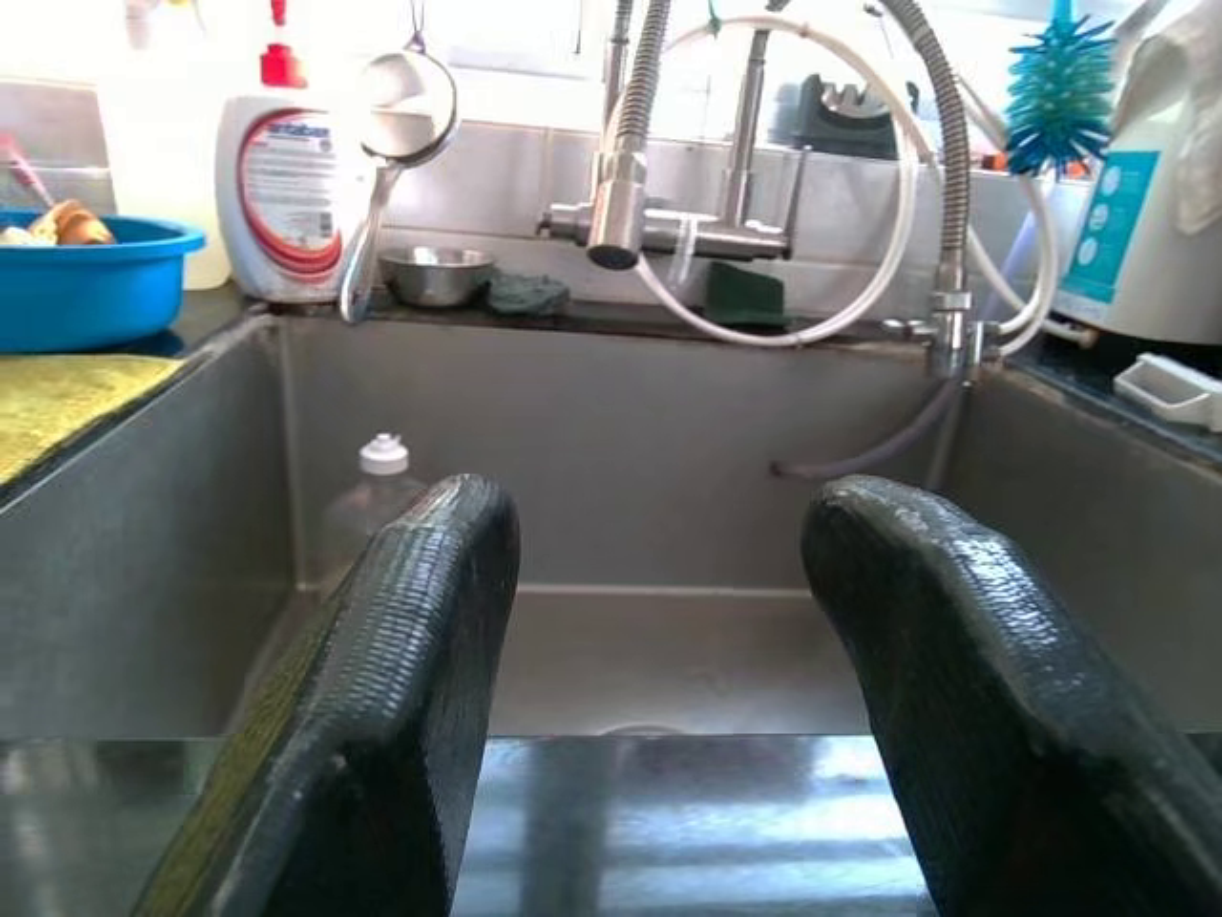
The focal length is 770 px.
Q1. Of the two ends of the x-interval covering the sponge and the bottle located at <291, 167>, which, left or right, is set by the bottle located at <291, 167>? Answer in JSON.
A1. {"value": "left"}

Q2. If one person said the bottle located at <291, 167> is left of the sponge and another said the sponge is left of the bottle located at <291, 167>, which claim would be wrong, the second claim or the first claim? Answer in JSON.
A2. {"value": "the second claim"}

